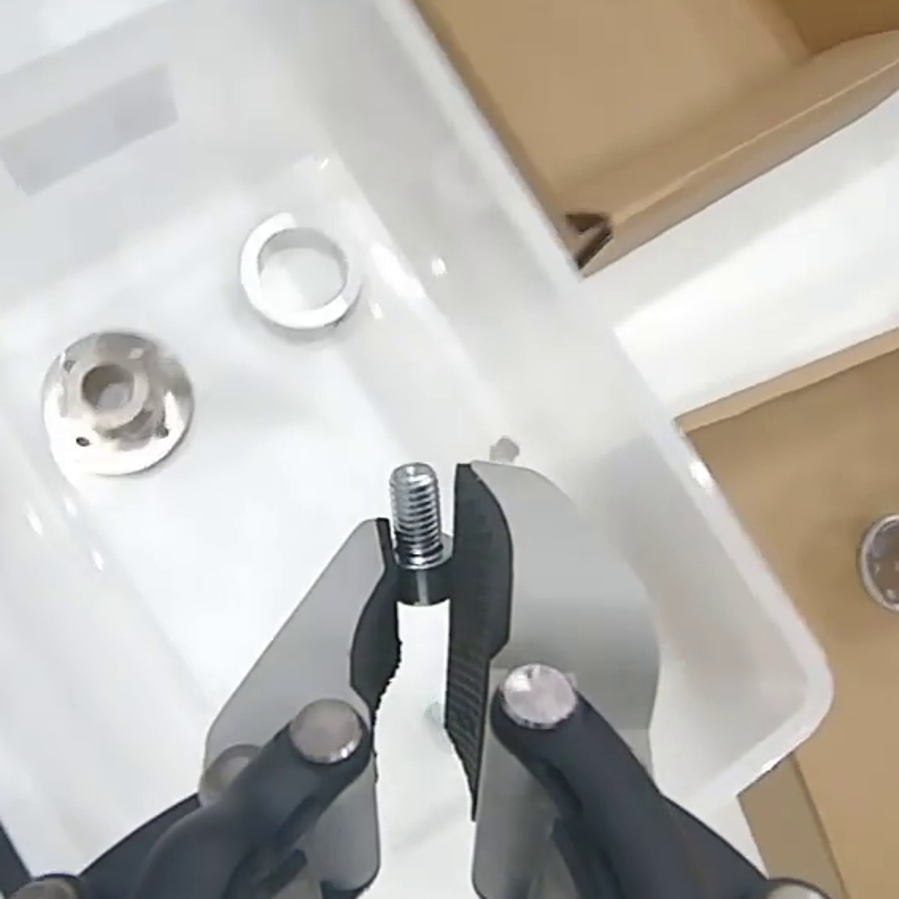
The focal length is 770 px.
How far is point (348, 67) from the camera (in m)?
0.284
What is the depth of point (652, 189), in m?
0.274
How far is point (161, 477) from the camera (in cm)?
30.2
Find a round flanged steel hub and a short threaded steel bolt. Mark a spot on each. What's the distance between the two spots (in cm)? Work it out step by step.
Round flanged steel hub: at (119, 407), depth ≈ 29.8 cm
Short threaded steel bolt: at (413, 517), depth ≈ 11.5 cm
Offset in the image plane ≈ 12.8 cm
Depth offset = 29.8 − 11.5 = 18.3 cm
Distance = √(offset in the image plane² + depth offset²) = √(12.8² + 18.3²) = 22.3 cm
